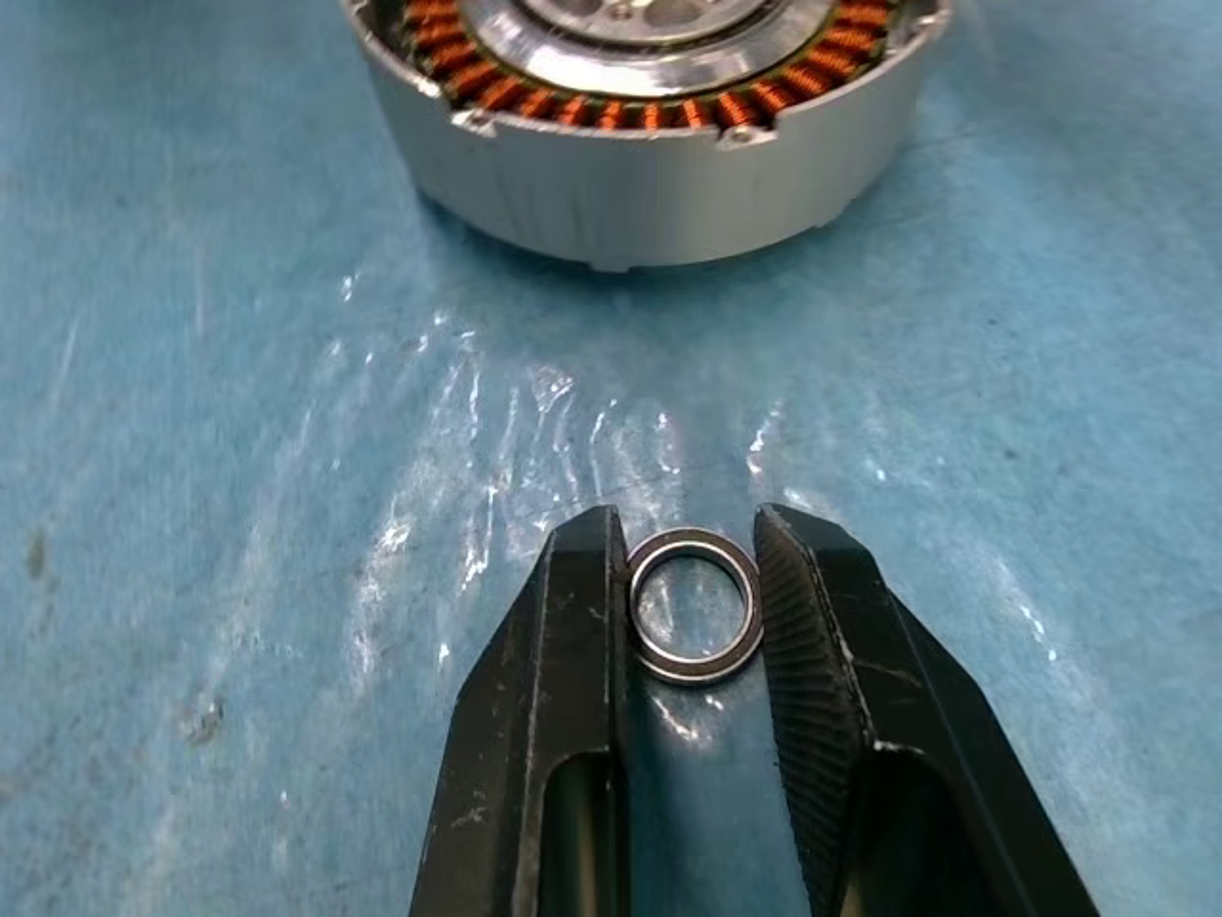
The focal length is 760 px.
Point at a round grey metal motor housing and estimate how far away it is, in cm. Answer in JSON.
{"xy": [621, 199], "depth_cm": 10.4}
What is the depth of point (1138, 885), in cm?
8.5
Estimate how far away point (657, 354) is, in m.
0.118
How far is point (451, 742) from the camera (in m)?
0.064
